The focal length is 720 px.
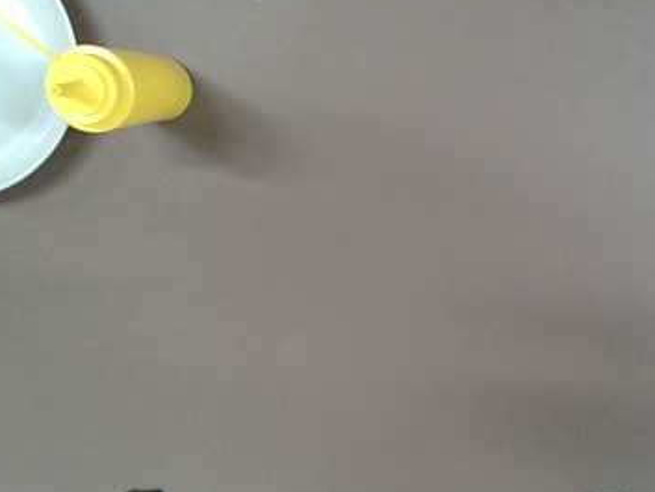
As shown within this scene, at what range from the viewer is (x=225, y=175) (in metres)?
0.563

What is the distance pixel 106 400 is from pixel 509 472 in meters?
0.339

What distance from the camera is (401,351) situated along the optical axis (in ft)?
1.911

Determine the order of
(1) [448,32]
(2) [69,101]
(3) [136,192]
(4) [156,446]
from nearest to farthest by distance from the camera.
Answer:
(2) [69,101], (1) [448,32], (3) [136,192], (4) [156,446]

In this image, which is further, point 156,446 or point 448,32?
point 156,446

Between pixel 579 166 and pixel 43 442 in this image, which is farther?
pixel 43 442

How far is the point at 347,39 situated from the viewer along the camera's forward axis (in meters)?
0.535

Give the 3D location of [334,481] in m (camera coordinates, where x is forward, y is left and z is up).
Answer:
(0.611, -0.007, -0.200)

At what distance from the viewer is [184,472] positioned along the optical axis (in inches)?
24.36

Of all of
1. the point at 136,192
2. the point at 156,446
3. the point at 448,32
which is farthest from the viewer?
the point at 156,446

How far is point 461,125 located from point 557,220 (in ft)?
0.353

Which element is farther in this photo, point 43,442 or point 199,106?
point 43,442

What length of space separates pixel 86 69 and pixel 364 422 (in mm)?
347

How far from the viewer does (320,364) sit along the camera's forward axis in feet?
1.936

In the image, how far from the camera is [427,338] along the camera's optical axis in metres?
0.579

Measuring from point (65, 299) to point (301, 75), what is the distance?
255 mm

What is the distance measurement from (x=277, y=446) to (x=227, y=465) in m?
0.045

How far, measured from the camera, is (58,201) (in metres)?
0.578

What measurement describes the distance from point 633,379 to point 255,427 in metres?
0.319

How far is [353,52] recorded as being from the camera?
0.537 meters

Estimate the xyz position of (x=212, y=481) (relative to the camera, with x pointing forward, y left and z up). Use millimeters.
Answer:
(619, 95, -198)

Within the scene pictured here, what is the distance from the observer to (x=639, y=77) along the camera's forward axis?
525 millimetres

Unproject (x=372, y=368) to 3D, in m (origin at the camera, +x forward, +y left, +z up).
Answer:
(0.587, -0.037, -0.100)
